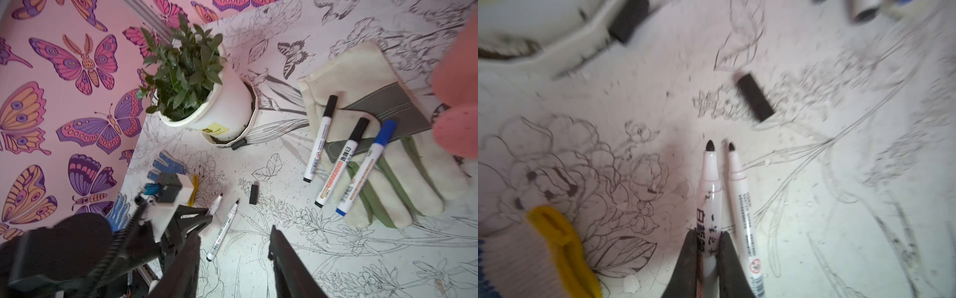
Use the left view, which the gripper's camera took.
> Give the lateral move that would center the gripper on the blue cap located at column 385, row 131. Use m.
right 0.206
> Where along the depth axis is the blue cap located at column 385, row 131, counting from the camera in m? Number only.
0.226
